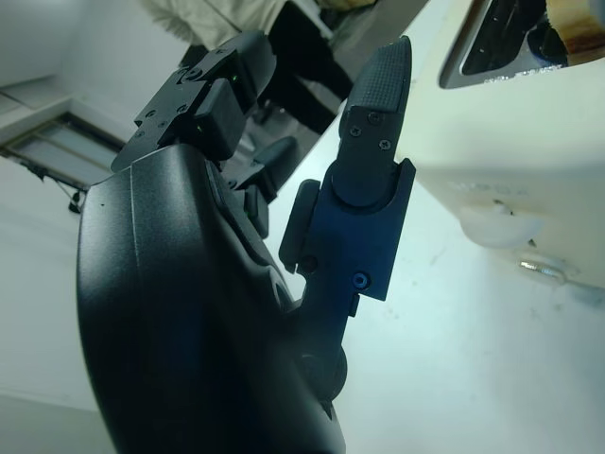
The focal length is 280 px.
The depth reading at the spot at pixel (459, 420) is 22.1 centimetres.
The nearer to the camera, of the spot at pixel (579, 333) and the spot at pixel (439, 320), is the spot at pixel (579, 333).
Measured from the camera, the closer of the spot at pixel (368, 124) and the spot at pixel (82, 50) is the spot at pixel (368, 124).
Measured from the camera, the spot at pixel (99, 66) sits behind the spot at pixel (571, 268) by 286.3 centimetres.
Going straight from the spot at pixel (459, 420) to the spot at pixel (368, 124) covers 26.0 centimetres.
